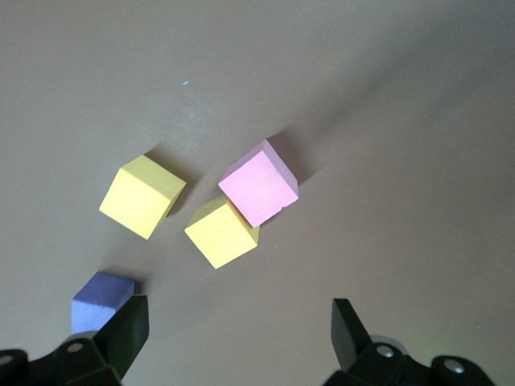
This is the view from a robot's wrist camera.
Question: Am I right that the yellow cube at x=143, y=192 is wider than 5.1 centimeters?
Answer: yes

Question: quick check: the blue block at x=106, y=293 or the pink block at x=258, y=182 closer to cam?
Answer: pink block

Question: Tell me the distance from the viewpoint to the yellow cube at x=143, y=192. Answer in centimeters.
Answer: 33.5

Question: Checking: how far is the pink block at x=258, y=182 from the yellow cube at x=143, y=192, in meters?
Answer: 0.125

